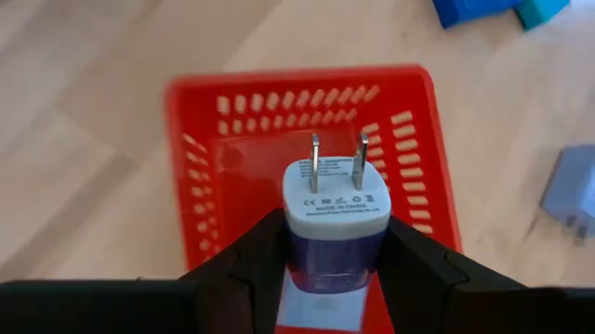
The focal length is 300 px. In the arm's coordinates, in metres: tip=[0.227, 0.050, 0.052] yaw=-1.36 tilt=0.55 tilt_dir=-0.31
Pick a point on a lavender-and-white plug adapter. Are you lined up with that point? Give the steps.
Lavender-and-white plug adapter: at (333, 210)
Going straight down, the gripper lands at: (328, 222)
Gap right in the image ≈ -0.010 m
Gap up in the image ≈ 0.004 m
Image right, in the arm's axes = (cos(yaw), sin(yaw)) = (cos(-1.36), sin(-1.36)) = (0.209, -0.978)
Image up, in the arm's axes = (-sin(yaw), cos(yaw)) = (0.978, 0.209)
Move = gap right · image right + gap up · image up = -0.010 · (0.209, -0.978) + 0.004 · (0.978, 0.209) = (0.002, 0.011) m
New position = tip + move = (0.227, 0.050) + (0.002, 0.011) = (0.229, 0.061) m
Length of the move = √(0.002² + 0.011²) = 0.011 m
Lined up (within 0.02 m)? 0.011 < 0.02, so yes
